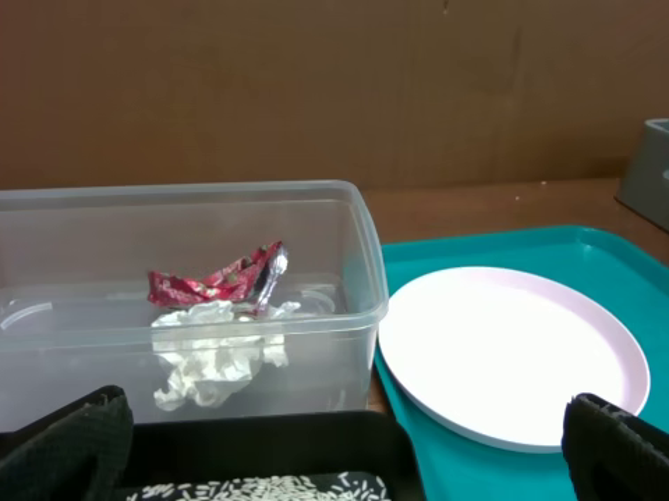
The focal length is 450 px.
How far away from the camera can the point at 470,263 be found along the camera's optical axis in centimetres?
44.5

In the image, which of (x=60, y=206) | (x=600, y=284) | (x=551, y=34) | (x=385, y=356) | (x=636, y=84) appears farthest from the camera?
(x=636, y=84)

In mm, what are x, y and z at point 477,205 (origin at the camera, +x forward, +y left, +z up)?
(577, -184, 58)

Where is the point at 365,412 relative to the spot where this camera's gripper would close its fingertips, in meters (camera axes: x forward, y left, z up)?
(0.146, -0.015, -0.053)

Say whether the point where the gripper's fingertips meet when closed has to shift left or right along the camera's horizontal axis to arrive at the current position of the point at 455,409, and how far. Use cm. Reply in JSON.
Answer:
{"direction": "right", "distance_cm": 7.5}

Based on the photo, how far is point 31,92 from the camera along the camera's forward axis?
1.705 feet

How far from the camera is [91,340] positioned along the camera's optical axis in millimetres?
217

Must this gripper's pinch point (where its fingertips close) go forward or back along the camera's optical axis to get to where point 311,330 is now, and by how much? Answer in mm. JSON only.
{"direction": "forward", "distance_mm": 127}

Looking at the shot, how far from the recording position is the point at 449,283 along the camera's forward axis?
15.40 inches

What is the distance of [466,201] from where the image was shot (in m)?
0.58

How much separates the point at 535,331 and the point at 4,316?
42.5 centimetres

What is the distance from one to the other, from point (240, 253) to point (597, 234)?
14.58 inches

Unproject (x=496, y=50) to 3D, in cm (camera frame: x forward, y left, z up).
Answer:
(55.0, -20.1, 24.7)

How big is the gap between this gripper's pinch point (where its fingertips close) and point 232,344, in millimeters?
139

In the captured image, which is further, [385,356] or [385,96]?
[385,96]

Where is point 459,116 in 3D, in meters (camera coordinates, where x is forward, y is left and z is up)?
(0.585, -0.163, 0.175)

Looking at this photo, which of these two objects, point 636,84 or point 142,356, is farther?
point 636,84

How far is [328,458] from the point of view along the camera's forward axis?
0.25m

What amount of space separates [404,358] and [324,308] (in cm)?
9.1

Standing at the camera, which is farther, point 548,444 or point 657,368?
point 657,368

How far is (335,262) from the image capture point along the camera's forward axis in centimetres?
39.4

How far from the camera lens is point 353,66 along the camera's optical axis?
537mm

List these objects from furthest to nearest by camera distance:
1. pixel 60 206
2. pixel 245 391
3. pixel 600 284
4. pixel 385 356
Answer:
pixel 600 284, pixel 60 206, pixel 385 356, pixel 245 391

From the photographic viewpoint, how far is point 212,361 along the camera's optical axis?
23.3cm

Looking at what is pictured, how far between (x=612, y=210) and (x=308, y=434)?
50.7 centimetres

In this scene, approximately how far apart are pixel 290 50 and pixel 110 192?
276 millimetres

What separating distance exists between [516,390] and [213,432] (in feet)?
0.65
